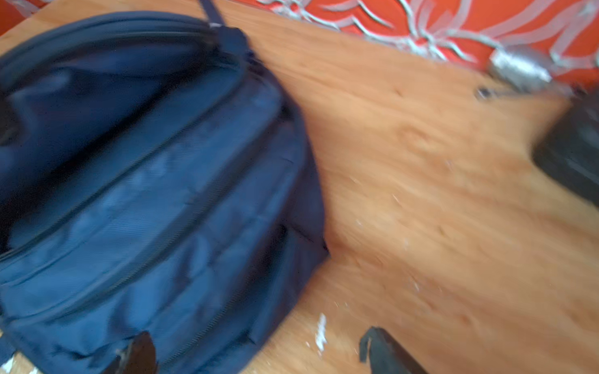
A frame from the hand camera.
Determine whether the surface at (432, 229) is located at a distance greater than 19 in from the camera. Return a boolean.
false
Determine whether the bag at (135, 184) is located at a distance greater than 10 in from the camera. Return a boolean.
false
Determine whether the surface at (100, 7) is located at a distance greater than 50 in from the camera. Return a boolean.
false
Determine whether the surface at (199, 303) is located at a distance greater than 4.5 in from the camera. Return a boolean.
true
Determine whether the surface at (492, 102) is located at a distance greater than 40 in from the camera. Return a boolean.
false
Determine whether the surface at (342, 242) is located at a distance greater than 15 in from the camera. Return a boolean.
false
